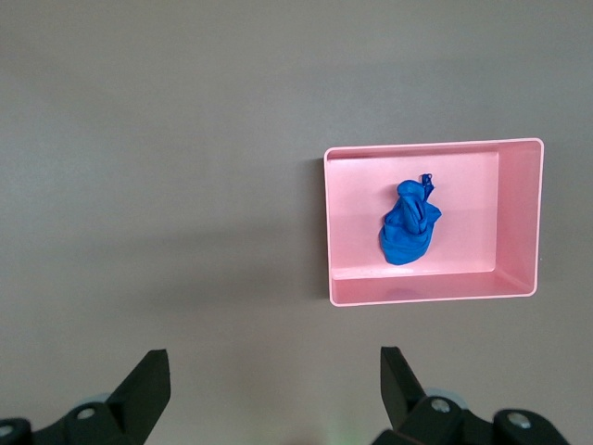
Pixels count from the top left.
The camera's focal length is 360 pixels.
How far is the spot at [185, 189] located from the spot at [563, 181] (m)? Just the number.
0.661
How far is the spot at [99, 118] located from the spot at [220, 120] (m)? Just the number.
0.206
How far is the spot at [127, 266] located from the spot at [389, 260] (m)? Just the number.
0.473
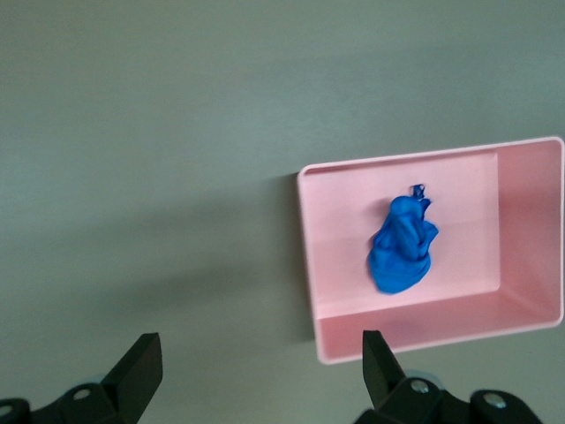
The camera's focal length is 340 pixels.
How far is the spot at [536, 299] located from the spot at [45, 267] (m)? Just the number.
0.678
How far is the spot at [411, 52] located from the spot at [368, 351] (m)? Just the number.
0.448
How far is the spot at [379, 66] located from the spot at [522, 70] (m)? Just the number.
0.208
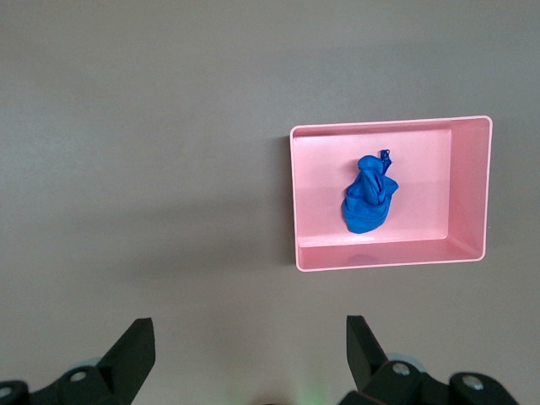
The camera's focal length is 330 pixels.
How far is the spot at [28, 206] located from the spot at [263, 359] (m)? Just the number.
0.568
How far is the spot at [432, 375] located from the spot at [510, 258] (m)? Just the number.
0.298
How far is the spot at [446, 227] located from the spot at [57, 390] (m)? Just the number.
0.683
